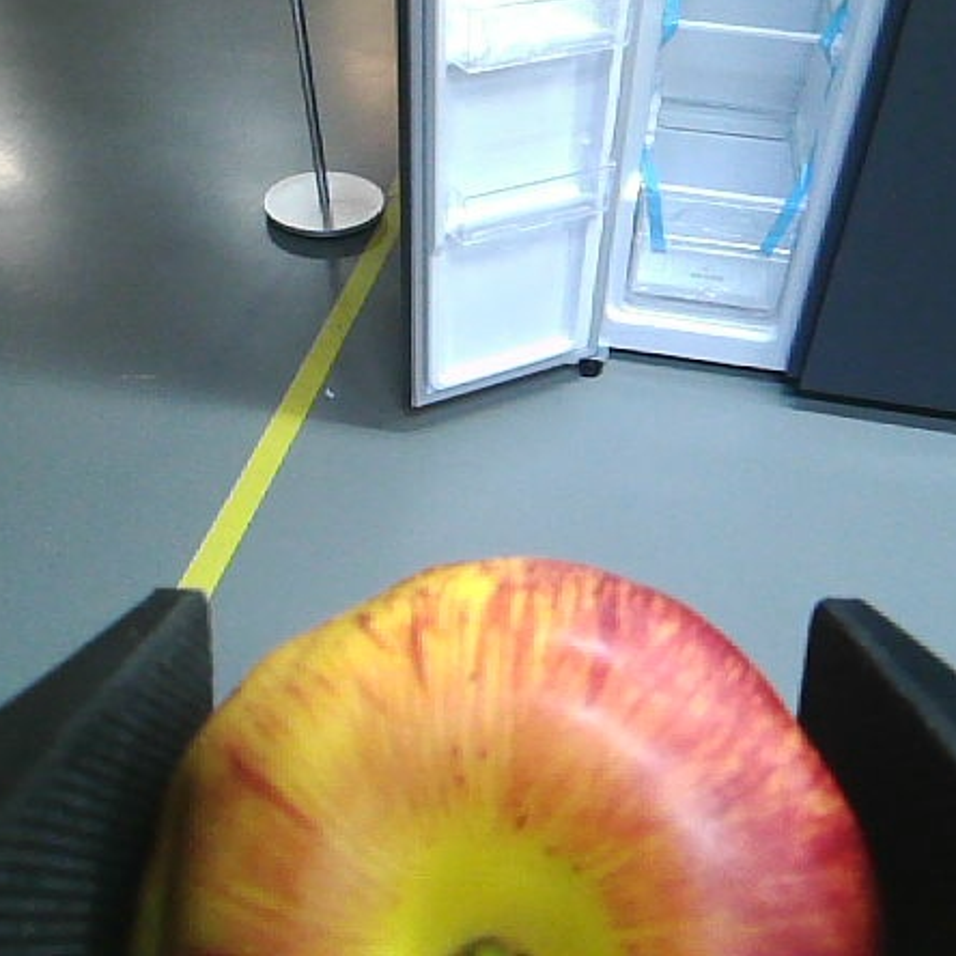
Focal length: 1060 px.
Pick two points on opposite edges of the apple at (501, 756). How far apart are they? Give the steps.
Physical size ≈ 6.2 cm
Edge pixels: (186, 756), (819, 756)
Size in pixels = 819 − 186 = 633 px
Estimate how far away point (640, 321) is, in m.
2.03
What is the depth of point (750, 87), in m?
2.16
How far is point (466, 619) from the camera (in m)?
0.10
